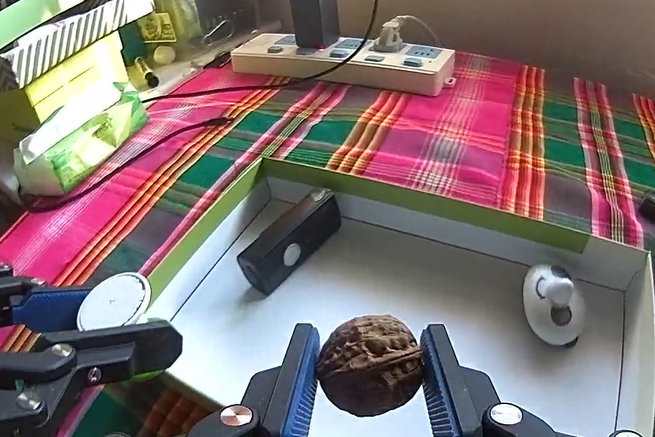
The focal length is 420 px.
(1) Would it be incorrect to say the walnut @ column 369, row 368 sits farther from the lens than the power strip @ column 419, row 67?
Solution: yes
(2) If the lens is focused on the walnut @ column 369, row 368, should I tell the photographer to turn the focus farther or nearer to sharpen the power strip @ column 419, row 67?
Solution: farther
